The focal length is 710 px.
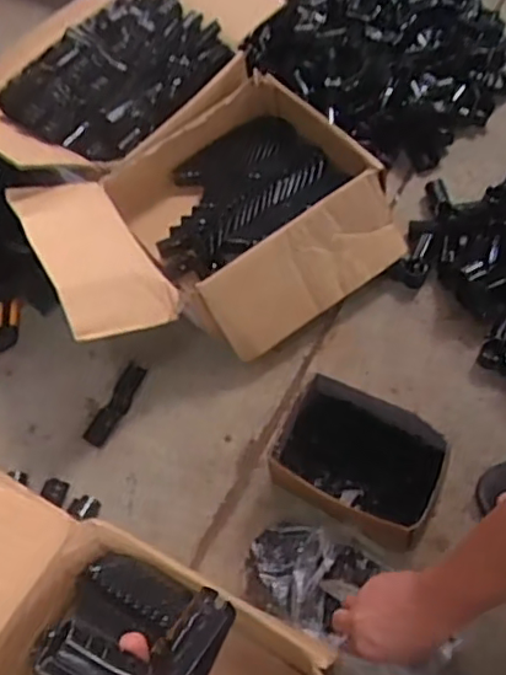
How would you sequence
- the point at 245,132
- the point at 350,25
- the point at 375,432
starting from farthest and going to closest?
the point at 350,25, the point at 245,132, the point at 375,432

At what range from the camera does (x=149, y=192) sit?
1.116 metres

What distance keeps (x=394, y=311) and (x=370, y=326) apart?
0.044 m

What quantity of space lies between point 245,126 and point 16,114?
338 millimetres

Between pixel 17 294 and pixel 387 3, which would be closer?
pixel 17 294

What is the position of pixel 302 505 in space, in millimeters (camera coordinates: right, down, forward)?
(64, 215, 894)

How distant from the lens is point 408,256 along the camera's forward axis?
105.1cm

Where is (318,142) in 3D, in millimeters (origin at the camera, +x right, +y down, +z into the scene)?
(102, -303, 1099)

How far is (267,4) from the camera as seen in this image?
121.2cm

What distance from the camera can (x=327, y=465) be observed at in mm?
914

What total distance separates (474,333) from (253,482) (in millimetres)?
391

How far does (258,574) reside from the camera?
843 millimetres

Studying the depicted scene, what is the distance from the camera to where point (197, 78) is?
3.699 feet

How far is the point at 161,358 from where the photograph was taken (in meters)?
1.002

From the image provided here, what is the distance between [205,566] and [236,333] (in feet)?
0.993

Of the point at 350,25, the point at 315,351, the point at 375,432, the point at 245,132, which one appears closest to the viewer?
the point at 375,432

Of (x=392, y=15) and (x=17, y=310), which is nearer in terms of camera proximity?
(x=17, y=310)

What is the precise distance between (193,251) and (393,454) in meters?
0.404

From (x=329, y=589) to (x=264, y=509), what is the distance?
0.129 metres

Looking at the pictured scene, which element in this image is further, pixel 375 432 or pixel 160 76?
pixel 160 76

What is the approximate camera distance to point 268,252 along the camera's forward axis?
3.077ft

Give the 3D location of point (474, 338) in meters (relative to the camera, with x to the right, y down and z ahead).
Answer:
(0.323, 0.002, 1.015)

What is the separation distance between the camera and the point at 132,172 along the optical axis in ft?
3.491
